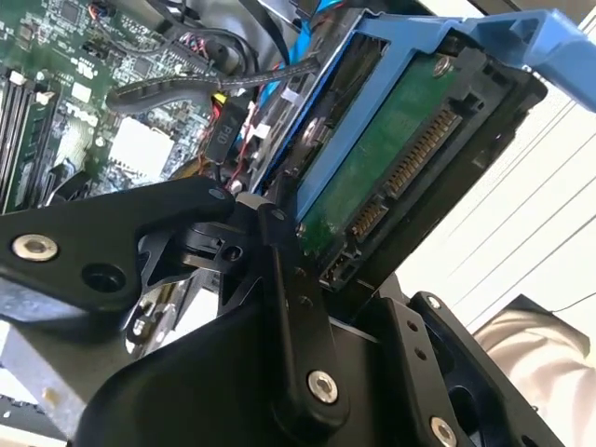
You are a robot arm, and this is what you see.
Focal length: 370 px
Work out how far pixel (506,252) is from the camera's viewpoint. The camera is 405 mm from pixel (506,252).
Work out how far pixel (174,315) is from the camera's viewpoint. The camera is 263 mm from pixel (174,315).
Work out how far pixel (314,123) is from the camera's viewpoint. The camera is 172 mm from pixel (314,123).
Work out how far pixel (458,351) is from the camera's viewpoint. The camera is 104 mm from pixel (458,351).
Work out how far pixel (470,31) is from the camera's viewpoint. The camera is 93 mm from pixel (470,31).
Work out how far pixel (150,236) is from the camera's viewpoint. The camera is 92 mm from pixel (150,236).
